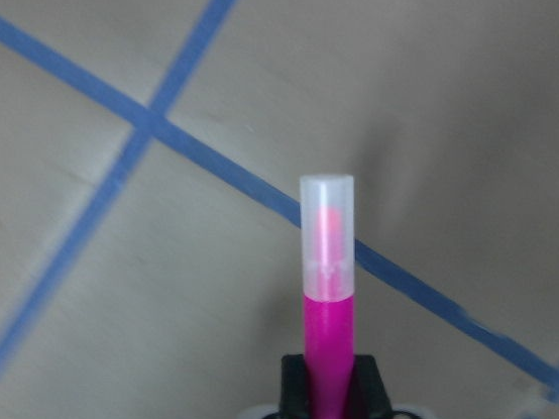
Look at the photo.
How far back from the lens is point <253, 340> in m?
Along the camera's viewing axis, point <253, 340> is 0.223 m out.

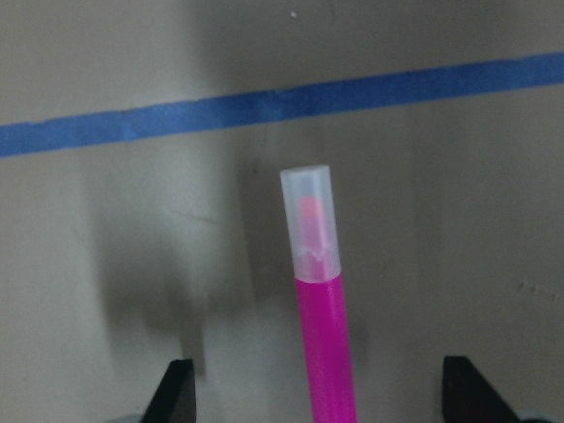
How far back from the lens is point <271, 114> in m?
Along the camera's viewing axis, point <271, 114> is 0.149 m out.

